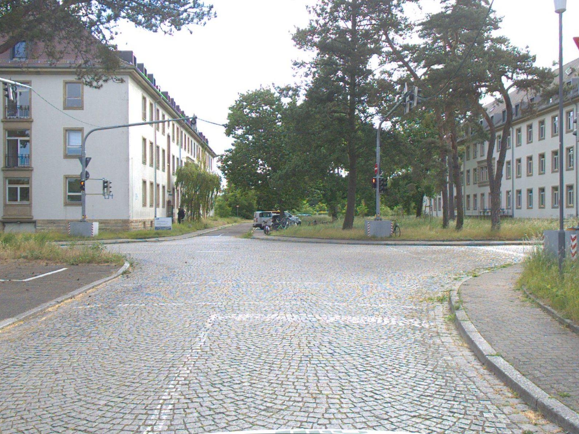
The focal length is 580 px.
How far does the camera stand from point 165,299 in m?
10.8

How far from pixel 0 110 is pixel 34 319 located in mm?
40189

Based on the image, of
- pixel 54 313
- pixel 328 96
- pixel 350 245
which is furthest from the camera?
pixel 328 96

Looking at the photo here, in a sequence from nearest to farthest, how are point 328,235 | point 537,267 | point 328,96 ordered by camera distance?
point 537,267 < point 328,235 < point 328,96

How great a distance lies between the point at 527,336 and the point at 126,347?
4821 millimetres

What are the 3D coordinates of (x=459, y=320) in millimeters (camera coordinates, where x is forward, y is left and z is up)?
(8799, -2557, -1481)

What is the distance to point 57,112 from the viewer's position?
44.5 metres

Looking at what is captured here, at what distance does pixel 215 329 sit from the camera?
310 inches

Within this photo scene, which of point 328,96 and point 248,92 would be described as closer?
point 328,96

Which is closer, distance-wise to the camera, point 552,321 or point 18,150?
point 552,321

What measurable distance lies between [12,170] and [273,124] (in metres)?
22.1

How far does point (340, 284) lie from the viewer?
42.9 feet

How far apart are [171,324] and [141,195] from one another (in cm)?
4194

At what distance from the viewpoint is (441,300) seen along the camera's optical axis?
36.0 feet

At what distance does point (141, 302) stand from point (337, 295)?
144 inches

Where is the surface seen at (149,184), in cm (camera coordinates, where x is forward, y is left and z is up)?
(5194, 1245, 279)

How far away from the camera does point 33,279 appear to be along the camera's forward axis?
14.0 meters

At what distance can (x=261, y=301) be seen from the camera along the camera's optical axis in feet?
34.0

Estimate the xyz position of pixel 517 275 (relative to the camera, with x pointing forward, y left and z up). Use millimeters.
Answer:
(14329, -5597, -1376)

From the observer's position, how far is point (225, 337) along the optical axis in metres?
7.36

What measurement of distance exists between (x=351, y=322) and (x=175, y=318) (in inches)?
103

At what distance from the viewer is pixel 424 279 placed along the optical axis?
14.2 metres

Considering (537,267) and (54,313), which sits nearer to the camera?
(54,313)
